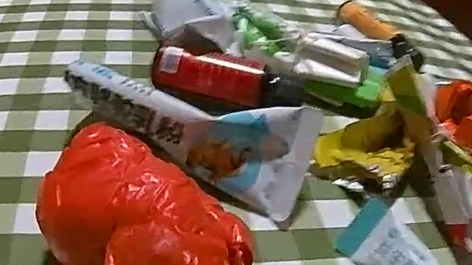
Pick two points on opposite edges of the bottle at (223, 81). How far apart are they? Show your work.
Actual span ≈ 6.8 cm
Edges: (152, 69), (304, 96)
Span in the image = √((304 − 152)² + (96 − 69)²) = 154 px
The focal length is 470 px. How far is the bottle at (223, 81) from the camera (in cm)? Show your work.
Distance = focal length × actual span / span in the image = 470 × 6.8 / 154 = 20.8 cm
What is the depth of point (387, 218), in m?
0.155
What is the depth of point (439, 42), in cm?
30.3
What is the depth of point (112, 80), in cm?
16.9
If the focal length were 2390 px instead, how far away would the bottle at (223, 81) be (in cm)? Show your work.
Distance = focal length × actual span / span in the image = 2390 × 6.8 / 154 = 105.5 cm
